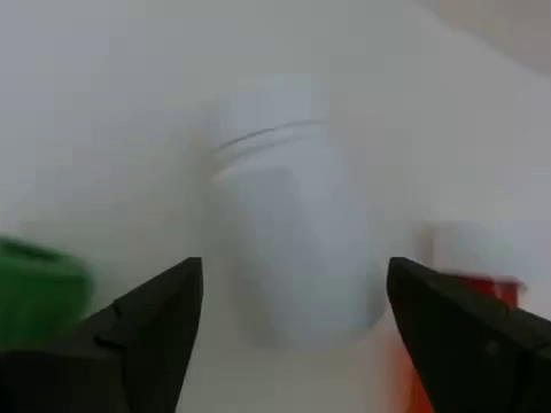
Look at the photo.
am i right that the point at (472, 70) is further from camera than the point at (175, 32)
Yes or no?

Yes

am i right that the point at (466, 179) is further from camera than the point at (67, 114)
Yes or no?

Yes

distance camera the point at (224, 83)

Around 14.4 centimetres

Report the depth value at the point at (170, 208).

Around 13.7 centimetres

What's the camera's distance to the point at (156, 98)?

Around 13.8 centimetres

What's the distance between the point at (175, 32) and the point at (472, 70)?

Around 12.9 centimetres

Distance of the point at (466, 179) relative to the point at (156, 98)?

Around 13.3 centimetres

